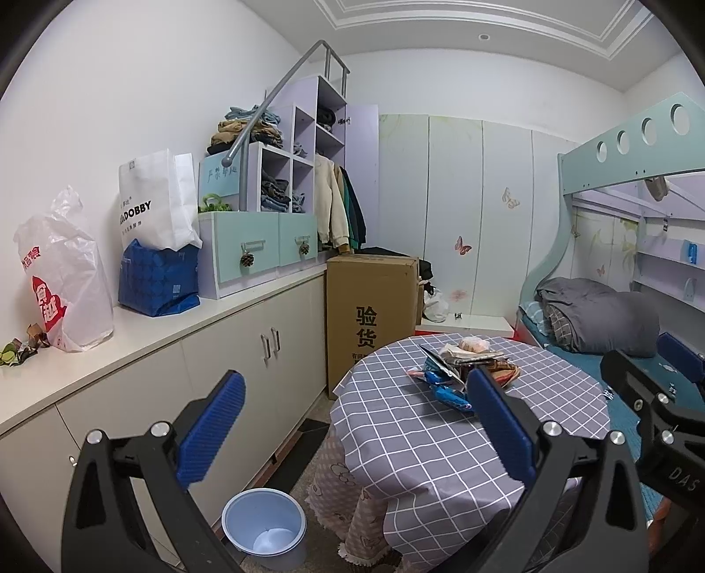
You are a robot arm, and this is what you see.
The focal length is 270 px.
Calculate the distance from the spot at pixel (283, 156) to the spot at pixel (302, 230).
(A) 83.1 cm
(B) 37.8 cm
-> B
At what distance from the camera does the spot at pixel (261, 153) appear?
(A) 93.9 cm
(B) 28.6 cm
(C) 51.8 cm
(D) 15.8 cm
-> A
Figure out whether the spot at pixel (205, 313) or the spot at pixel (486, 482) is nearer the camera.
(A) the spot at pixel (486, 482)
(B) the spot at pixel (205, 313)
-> A
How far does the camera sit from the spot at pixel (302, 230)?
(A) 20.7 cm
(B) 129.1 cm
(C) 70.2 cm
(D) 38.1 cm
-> B
